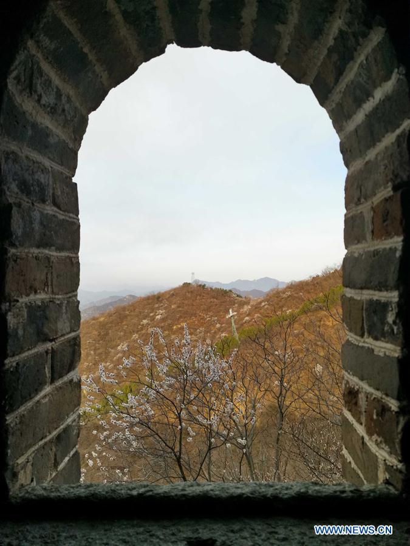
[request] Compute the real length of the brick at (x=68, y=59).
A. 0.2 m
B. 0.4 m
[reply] B.
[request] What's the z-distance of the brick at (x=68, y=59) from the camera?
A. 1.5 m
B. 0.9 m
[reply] A.
